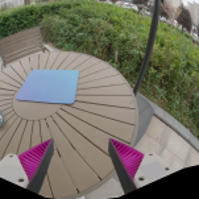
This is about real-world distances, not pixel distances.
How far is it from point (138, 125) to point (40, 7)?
12.733 feet

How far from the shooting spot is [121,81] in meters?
0.551

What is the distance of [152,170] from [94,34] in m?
2.149

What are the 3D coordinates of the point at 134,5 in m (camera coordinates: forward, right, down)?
(2.920, 1.461, -3.298)

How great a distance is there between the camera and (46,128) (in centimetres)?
34.4

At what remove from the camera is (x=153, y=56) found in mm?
1362

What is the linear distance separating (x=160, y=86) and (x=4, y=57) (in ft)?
6.380

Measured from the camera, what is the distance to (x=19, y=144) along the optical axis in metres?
0.285

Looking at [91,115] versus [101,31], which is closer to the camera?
[91,115]

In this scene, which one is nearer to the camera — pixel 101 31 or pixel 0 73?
pixel 0 73

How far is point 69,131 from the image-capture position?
352 mm

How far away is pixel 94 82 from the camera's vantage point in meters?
0.520

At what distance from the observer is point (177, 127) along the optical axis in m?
1.313

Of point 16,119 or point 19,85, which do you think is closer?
point 16,119

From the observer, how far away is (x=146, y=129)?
1302 millimetres

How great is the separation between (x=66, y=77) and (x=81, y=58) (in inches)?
7.81

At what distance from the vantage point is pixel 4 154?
0.801 ft

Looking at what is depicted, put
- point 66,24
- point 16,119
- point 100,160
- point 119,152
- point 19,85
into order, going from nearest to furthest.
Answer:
point 119,152 → point 100,160 → point 16,119 → point 19,85 → point 66,24

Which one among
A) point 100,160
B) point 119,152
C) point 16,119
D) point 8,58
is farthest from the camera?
point 8,58

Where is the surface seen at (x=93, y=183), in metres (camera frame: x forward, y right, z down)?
(0.252, -0.008, 0.231)

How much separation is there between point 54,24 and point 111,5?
1735mm

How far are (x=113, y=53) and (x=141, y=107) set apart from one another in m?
0.970

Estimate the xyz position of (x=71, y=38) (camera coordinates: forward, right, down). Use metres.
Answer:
(2.170, -0.551, -1.298)
